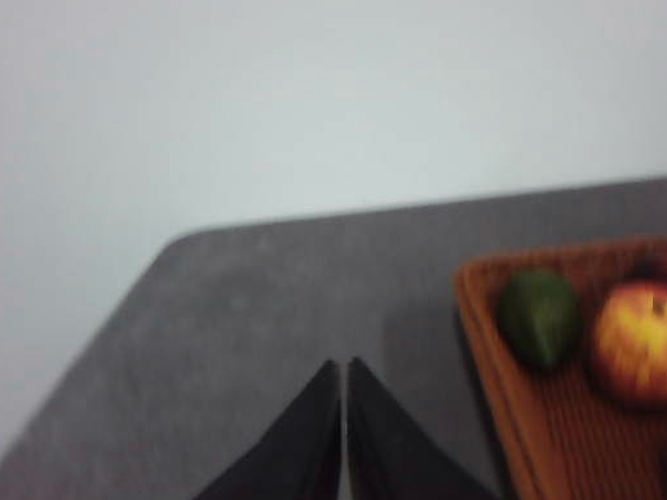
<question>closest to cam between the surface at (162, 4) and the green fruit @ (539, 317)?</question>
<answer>the green fruit @ (539, 317)</answer>
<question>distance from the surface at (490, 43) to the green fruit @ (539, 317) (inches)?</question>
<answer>15.5 in</answer>
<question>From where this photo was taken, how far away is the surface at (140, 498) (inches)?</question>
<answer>14.5 in</answer>
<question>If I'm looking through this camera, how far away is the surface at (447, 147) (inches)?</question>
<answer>28.0 in</answer>
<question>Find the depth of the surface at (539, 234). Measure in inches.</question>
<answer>24.5 in</answer>
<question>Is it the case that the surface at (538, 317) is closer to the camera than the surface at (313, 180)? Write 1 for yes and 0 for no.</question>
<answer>1</answer>
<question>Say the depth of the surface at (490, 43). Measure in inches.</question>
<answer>25.9 in</answer>
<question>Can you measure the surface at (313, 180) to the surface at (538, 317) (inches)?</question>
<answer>15.9 in</answer>
